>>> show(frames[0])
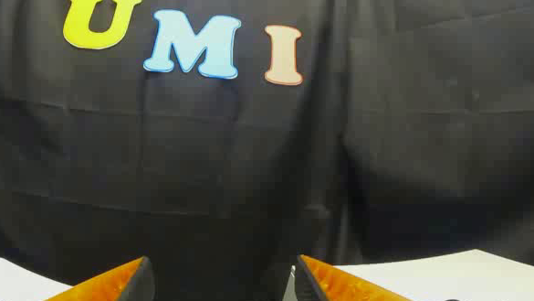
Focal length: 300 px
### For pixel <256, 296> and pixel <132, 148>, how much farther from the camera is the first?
17.4 centimeters

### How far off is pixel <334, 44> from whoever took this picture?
117.6 centimeters

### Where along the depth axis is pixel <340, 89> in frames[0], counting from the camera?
117.3 centimeters

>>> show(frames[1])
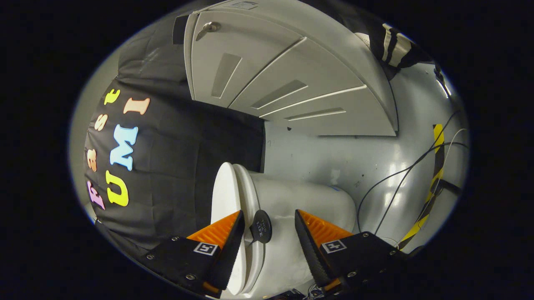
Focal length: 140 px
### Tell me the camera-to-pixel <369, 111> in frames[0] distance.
107.2 centimeters

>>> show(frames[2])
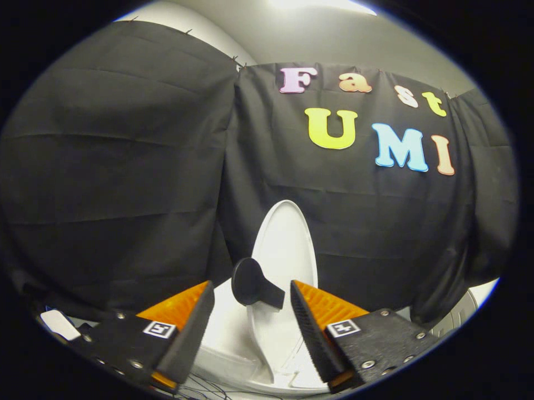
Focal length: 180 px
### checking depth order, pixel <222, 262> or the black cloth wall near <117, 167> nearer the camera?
The black cloth wall near <117, 167>

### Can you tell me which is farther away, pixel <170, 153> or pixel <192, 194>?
Pixel <192, 194>

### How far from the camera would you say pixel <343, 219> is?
88.4 centimeters

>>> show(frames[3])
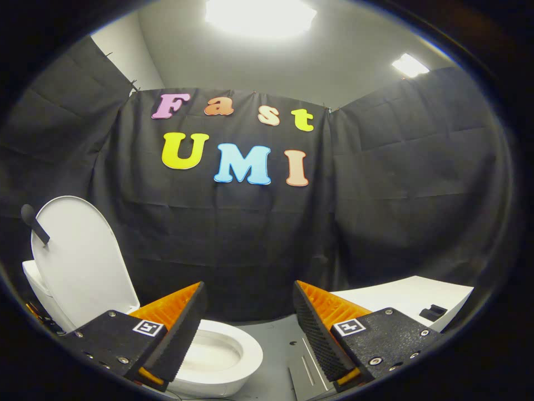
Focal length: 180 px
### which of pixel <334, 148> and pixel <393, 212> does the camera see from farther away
Pixel <334, 148>

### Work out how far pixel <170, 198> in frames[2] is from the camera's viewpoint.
70.9 centimeters

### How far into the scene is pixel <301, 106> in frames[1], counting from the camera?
27.4 centimeters

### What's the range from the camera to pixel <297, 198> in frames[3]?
114.5 centimeters

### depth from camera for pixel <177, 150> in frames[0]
97.7 centimeters

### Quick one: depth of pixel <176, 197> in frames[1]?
71.8 centimeters

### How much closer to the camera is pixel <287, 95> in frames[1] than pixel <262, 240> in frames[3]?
80.2 centimeters

